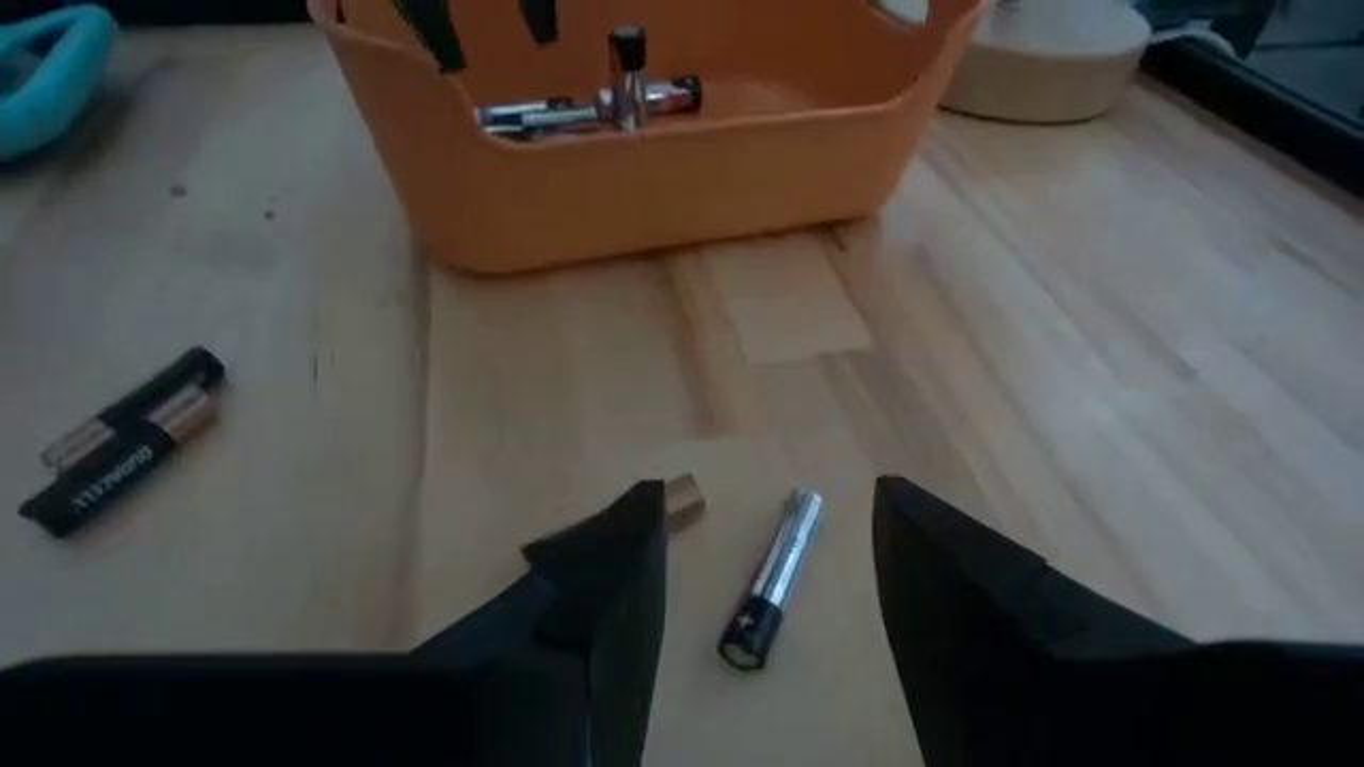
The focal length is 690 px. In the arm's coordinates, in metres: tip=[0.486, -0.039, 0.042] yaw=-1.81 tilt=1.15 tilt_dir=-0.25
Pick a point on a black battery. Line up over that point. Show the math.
Black battery: at (124, 435)
Spot straight below the gripper: (730, 640)
Gap right in the picture ≈ -0.146 m
Gap up in the picture ≈ 0.045 m
Picture right, in the arm's axes = (cos(yaw), sin(yaw)) = (cos(-1.81), sin(-1.81)) = (-0.237, -0.972)
Picture up, in the arm's axes = (-sin(yaw), cos(yaw)) = (0.972, -0.237)
Move = gap right × picture right + gap up × picture up = -0.146 × (-0.237, -0.972) + 0.045 × (0.972, -0.237) = (0.078, 0.131) m
Goal = tip + move = (0.486, -0.039) + (0.078, 0.131) = (0.564, 0.092) m
Distance to move = √(0.078² + 0.131²) = 0.152 m
Lined up already (within 0.02 m)? 0.152 ≥ 0.02, so no
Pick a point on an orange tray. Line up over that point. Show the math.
Orange tray: at (638, 158)
Spot straight below the gripper: (730, 640)
Gap right in the picture ≈ -0.025 m
Gap up in the picture ≈ 0.128 m
Picture right, in the arm's axes = (cos(yaw), sin(yaw)) = (cos(-1.81), sin(-1.81)) = (-0.237, -0.972)
Picture up, in the arm's axes = (-sin(yaw), cos(yaw)) = (0.972, -0.237)
Move = gap right × picture right + gap up × picture up = -0.025 × (-0.237, -0.972) + 0.128 × (0.972, -0.237) = (0.130, -0.006) m
Goal = tip + move = (0.486, -0.039) + (0.130, -0.006) = (0.616, -0.045) m
Distance to move = √(0.130² + (-0.006)²) = 0.130 m
Lined up already (within 0.02 m)? 0.130 ≥ 0.02, so no
